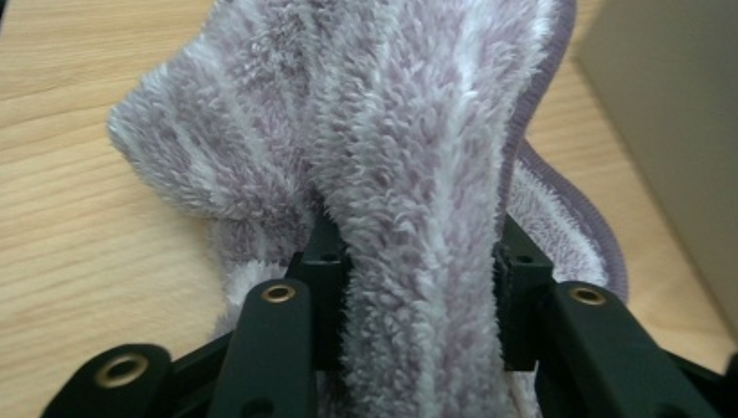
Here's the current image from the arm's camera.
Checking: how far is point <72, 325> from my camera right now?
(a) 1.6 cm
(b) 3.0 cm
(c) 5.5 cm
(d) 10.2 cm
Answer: (d) 10.2 cm
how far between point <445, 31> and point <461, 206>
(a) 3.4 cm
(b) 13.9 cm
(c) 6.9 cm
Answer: (a) 3.4 cm
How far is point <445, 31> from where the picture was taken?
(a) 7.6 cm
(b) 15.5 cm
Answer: (a) 7.6 cm
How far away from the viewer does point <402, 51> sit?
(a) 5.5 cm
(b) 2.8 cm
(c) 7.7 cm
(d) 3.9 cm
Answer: (c) 7.7 cm
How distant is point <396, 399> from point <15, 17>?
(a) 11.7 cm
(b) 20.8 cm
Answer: (b) 20.8 cm
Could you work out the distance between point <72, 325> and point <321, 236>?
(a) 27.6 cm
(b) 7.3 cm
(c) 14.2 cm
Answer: (b) 7.3 cm
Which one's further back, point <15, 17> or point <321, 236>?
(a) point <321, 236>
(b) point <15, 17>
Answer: (b) point <15, 17>
